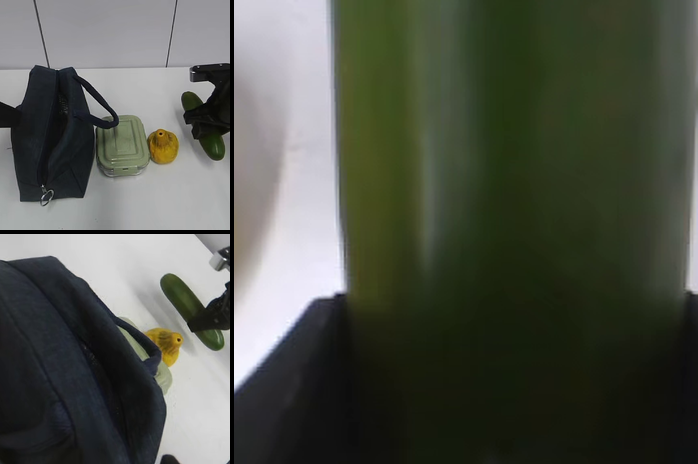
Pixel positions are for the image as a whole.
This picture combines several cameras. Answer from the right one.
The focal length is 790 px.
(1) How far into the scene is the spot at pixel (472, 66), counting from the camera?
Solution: Approximately 0.086 metres.
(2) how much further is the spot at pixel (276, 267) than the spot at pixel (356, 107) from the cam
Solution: Approximately 0.092 metres.
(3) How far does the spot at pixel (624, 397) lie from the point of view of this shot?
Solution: Approximately 0.101 metres.
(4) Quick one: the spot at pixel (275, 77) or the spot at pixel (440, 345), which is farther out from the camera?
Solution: The spot at pixel (275, 77).
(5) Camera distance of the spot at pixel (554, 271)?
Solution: Approximately 0.093 metres.
